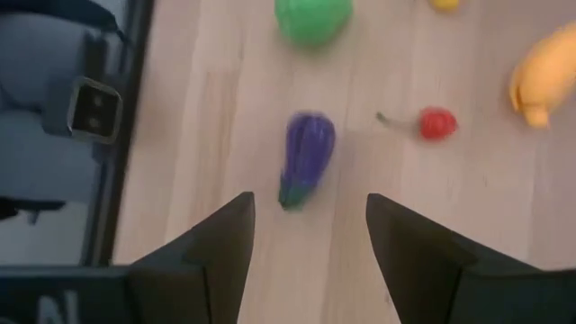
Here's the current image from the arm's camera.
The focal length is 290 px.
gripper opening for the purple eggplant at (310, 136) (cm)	3.1
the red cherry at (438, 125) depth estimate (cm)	20.5
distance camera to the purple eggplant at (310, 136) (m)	0.206
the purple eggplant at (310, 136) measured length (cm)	6.7
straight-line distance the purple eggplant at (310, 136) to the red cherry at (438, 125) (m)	0.091
